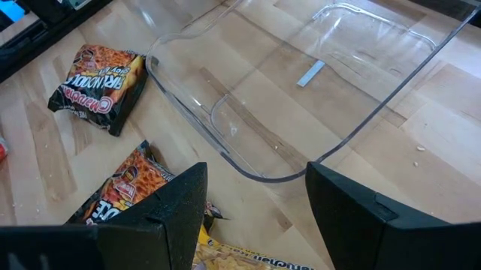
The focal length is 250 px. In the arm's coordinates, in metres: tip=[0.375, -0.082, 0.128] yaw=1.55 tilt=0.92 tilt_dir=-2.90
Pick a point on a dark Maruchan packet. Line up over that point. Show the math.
Dark Maruchan packet: at (99, 92)
Spot straight below the gripper: (296, 225)
Offset right in the image: about -0.229 m
Offset up in the image: about 0.167 m
Image right, in the arm's axes = (cos(yaw), sin(yaw)) = (cos(1.55), sin(1.55)) = (0.021, 1.000)
Image up, in the arm's axes = (-sin(yaw), cos(yaw)) = (-1.000, 0.021)
Move = offset right * image right + offset up * image up = -0.229 * (0.021, 1.000) + 0.167 * (-1.000, 0.021) = (-0.172, -0.225) m
Goal = tip + move = (0.375, -0.082) + (-0.172, -0.225) = (0.203, -0.307) m
Length of the move = sqrt((-0.172)^2 + (-0.225)^2) = 0.283 m
Lined up before moving (within 0.02 m)? 0.283 >= 0.02, so no
